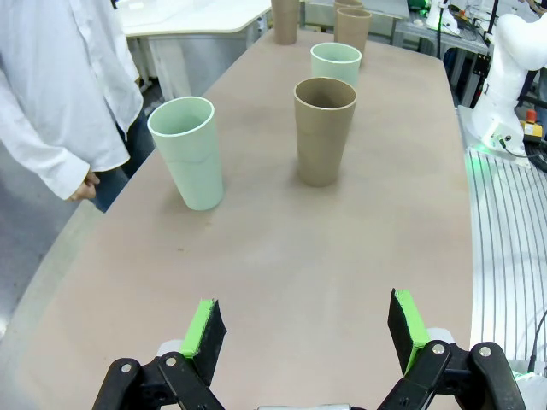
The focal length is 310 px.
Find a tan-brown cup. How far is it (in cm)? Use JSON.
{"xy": [323, 151], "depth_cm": 44.0}
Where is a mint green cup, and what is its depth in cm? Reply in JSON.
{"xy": [200, 157], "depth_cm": 39.4}
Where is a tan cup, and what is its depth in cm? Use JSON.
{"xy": [354, 21], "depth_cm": 63.8}
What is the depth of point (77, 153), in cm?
60.0
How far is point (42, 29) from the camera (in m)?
0.392
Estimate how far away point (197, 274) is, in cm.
41.7
